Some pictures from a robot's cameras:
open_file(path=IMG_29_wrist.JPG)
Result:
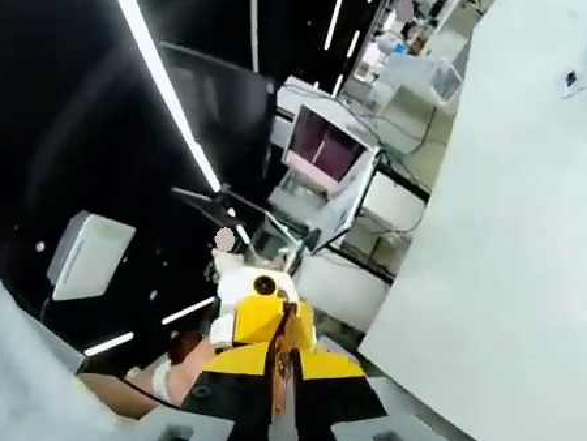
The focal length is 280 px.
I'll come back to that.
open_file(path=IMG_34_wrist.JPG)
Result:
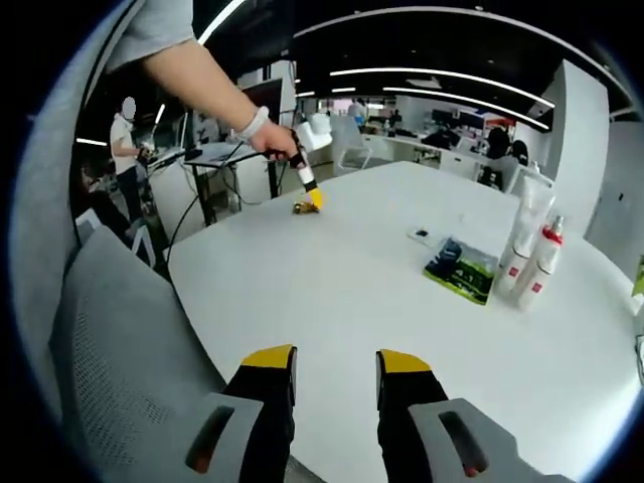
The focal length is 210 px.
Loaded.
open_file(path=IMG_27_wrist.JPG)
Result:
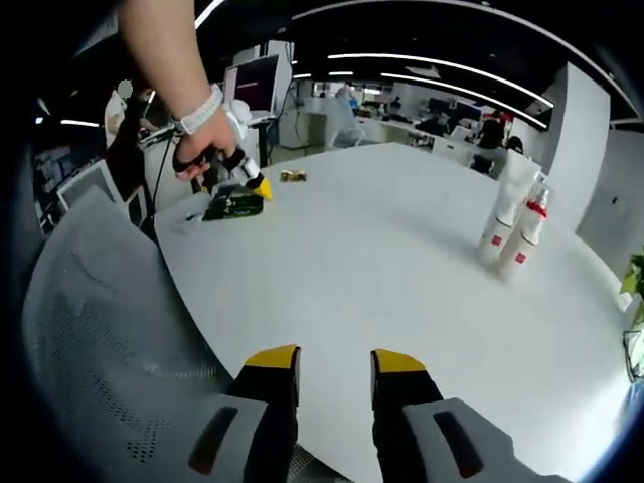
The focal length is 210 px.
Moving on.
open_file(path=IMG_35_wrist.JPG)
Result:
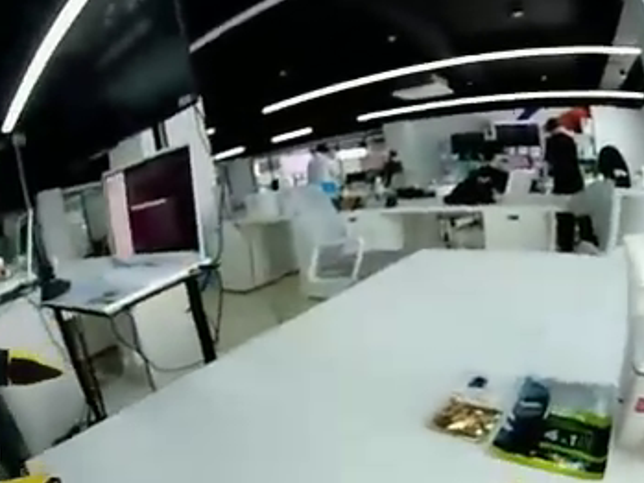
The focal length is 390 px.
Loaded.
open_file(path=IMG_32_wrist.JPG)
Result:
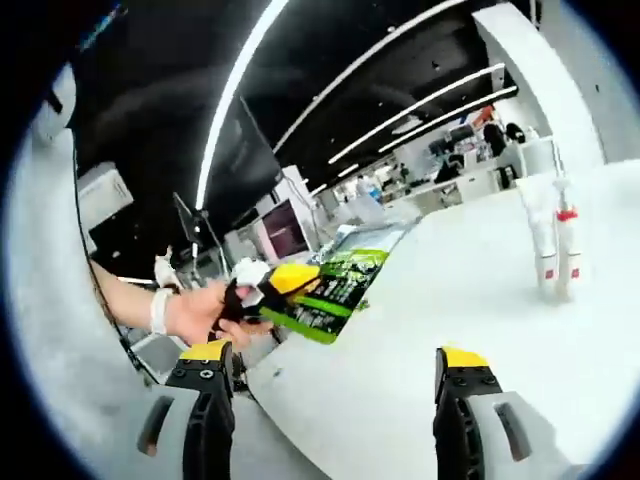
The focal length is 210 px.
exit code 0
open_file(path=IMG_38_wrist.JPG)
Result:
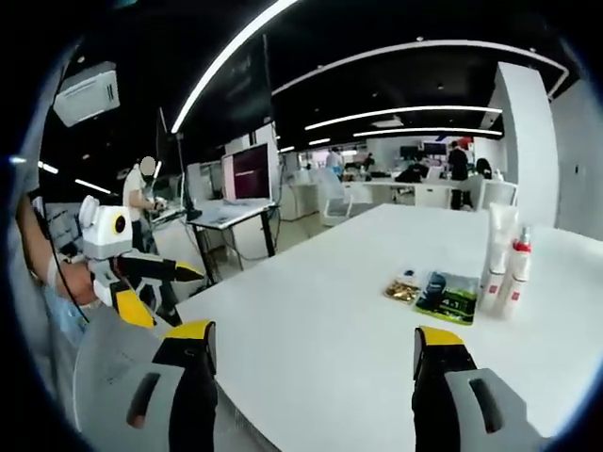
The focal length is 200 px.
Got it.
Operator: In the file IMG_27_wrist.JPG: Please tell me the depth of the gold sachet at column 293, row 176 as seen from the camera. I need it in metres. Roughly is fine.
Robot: 0.5m
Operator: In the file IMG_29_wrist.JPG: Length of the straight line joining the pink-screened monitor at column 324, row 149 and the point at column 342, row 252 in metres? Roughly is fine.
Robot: 0.9m
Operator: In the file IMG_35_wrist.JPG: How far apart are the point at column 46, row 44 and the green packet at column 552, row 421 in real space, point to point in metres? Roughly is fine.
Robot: 3.0m
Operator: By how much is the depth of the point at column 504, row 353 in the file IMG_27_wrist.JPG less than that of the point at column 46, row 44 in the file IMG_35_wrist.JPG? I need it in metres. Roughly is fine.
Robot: 1.7m
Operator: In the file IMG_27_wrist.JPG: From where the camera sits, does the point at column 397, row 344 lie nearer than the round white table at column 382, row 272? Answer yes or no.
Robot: yes
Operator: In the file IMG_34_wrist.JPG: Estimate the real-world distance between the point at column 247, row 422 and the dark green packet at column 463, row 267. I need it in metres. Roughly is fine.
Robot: 0.4m
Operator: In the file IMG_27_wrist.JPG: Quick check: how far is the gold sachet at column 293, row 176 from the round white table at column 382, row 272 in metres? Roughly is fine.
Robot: 0.3m
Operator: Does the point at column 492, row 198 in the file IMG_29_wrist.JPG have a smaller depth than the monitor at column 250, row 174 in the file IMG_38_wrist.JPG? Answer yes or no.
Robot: yes
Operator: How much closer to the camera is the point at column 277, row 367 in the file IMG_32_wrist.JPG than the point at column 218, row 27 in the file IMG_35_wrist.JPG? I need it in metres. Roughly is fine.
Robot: 2.7m
